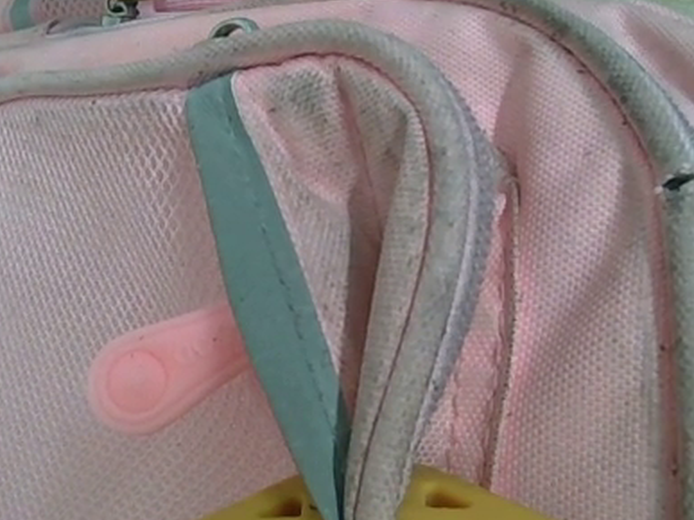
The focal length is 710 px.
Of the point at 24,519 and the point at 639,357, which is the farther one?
the point at 24,519

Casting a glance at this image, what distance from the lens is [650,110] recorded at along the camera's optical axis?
3.98 inches

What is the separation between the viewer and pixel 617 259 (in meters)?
0.098

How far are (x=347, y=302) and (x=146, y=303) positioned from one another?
0.140ft

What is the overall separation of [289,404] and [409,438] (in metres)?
0.018

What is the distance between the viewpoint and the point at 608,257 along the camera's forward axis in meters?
0.099

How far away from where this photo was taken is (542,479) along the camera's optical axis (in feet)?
0.309

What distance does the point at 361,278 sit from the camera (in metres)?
0.101

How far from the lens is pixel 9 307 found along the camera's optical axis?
0.139m

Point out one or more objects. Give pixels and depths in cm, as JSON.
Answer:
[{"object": "backpack", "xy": [576, 250], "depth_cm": 10.1}]

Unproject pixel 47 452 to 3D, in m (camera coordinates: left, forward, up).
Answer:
(0.055, 0.130, -0.035)

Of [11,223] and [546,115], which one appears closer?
[546,115]

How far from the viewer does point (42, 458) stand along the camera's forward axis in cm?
13.0

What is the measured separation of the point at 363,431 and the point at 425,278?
20mm

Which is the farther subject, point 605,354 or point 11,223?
point 11,223

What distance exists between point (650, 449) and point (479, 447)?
0.022 meters

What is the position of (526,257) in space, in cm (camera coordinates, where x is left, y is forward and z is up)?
(-2.7, 10.4, 0.0)

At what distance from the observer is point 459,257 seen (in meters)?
0.087
